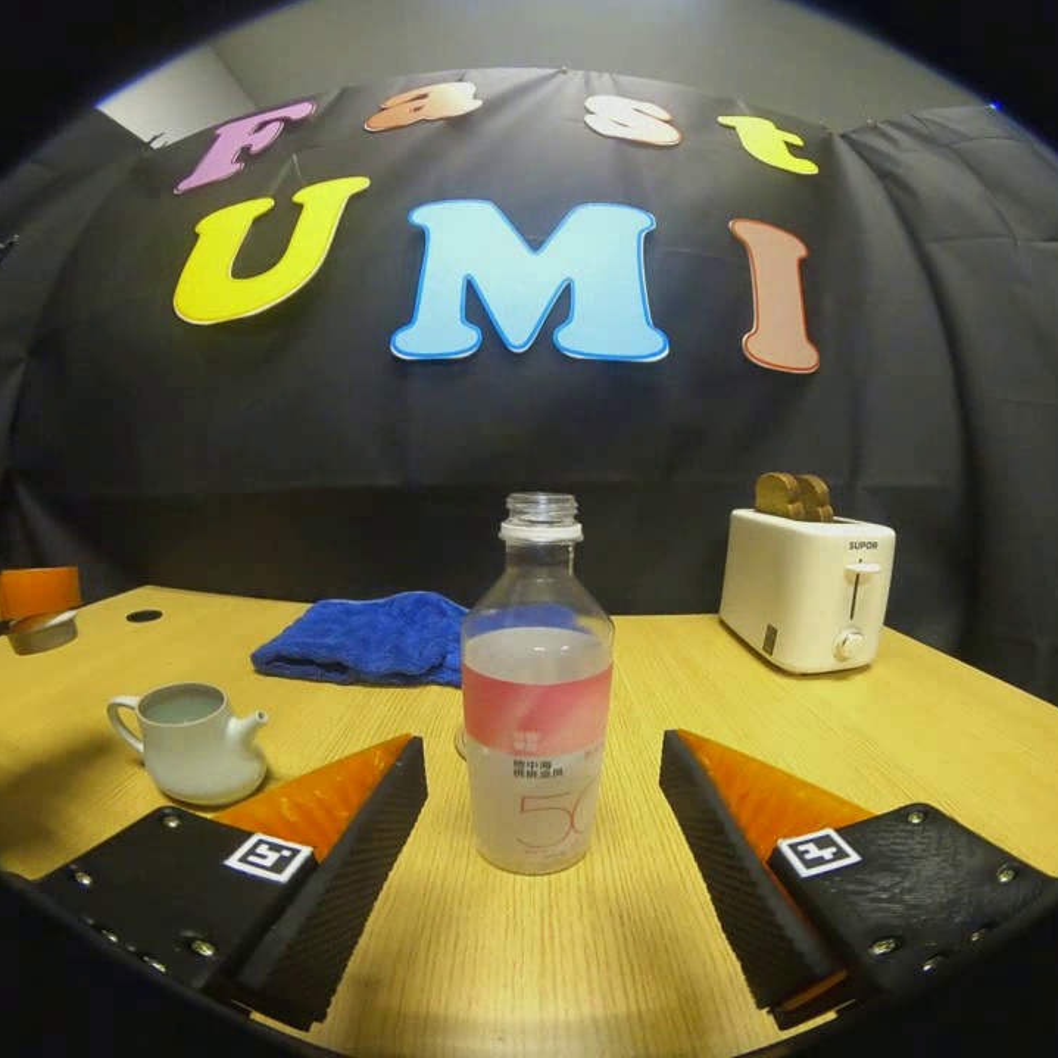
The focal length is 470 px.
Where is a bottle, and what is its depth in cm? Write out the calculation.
Pixel: (533, 629)
Endpoints: (461, 683), (609, 683)
Size in pixels = 609 − 461 = 148 px
Physical size ≈ 5.3 cm
Depth = focal length × physical size ÷ size in pixels = 470 × 5.3 ÷ 148 = 16.8 cm
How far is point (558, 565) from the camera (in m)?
0.163
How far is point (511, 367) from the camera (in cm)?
55.4
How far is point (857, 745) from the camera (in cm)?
25.7
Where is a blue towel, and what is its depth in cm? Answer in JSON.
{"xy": [383, 640], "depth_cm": 41.5}
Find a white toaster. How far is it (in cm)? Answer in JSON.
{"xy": [808, 567], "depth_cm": 37.7}
